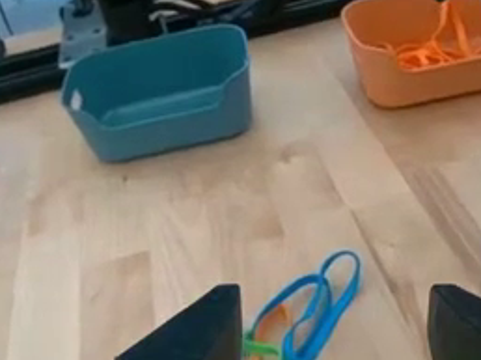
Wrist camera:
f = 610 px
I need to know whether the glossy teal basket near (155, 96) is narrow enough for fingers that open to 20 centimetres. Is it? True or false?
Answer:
true
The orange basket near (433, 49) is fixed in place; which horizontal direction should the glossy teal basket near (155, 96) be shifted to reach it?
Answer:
right
